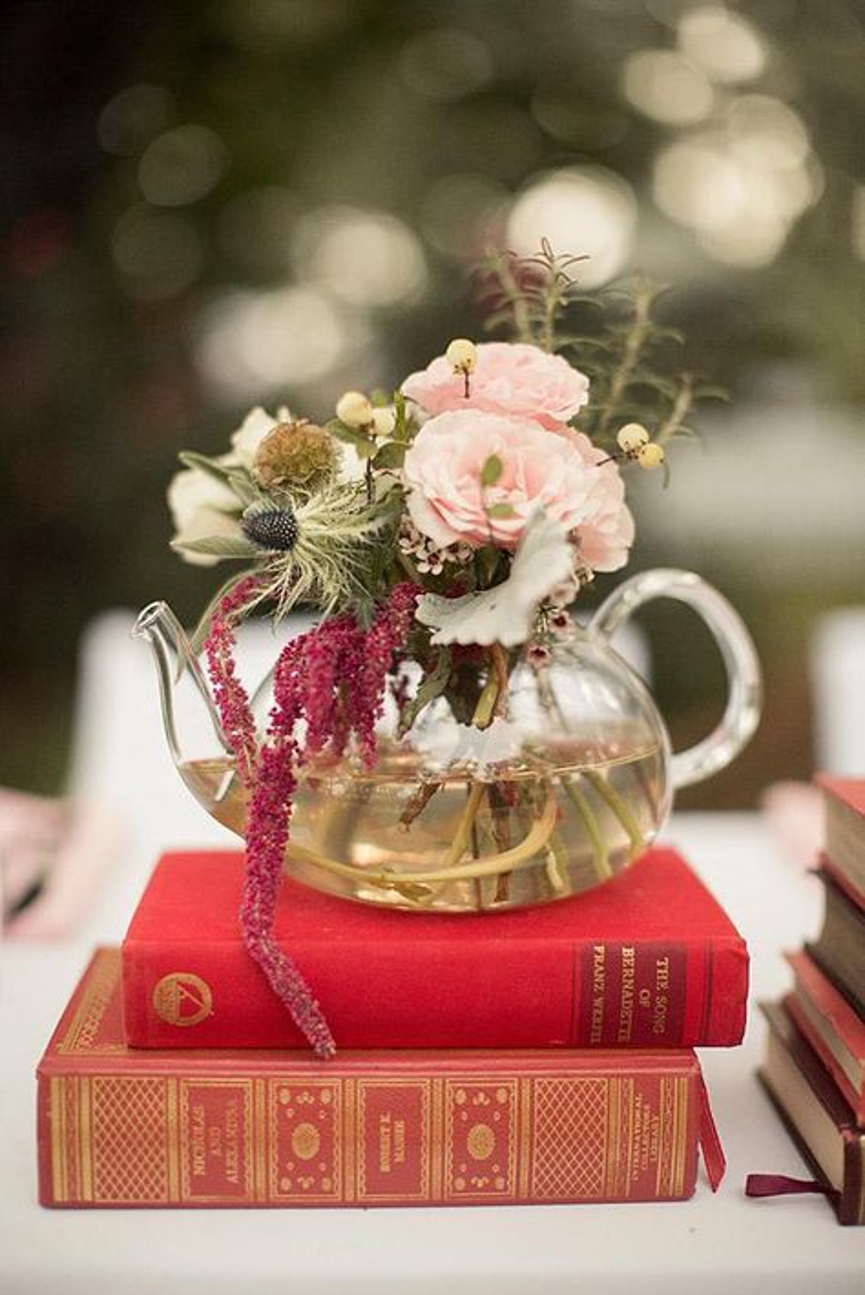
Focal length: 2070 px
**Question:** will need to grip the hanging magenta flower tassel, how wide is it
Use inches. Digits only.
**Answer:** 2.0

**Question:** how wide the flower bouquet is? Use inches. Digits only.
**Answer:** 8.8

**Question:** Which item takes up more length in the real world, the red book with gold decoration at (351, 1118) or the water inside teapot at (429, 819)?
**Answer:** red book with gold decoration

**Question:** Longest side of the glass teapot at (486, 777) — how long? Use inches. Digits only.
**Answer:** 8.3

